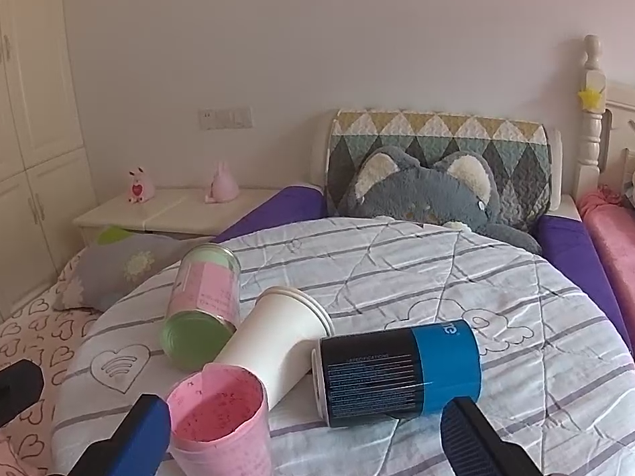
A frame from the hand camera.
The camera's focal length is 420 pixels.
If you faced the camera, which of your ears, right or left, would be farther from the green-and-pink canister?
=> left
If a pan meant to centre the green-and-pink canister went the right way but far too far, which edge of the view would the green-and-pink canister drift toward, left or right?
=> right
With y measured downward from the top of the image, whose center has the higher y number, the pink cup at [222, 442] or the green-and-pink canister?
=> the pink cup
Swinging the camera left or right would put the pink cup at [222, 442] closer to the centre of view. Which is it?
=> left
